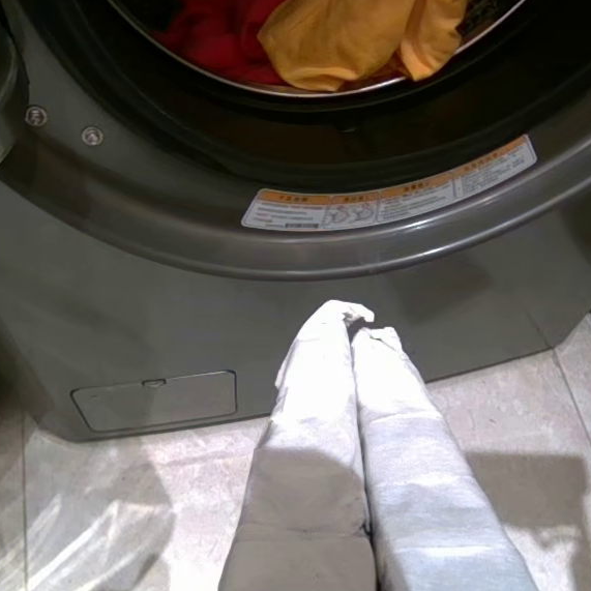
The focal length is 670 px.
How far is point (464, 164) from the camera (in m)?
0.49
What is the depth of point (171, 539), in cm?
70.7
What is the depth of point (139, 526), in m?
0.71
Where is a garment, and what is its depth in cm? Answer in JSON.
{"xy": [330, 36], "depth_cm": 47.7}
